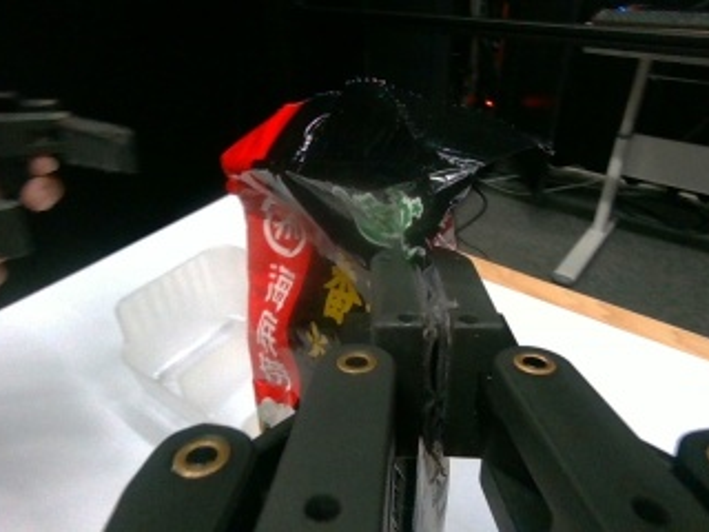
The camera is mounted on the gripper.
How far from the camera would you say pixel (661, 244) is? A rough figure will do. Maybe 172 centimeters.
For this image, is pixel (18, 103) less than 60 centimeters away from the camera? yes
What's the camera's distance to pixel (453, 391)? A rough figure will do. About 8 centimeters.
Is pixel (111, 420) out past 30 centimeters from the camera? yes
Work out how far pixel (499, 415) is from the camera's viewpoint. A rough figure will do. Looks like 7 centimeters.
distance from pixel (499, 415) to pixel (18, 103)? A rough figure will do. Close to 30 centimeters.
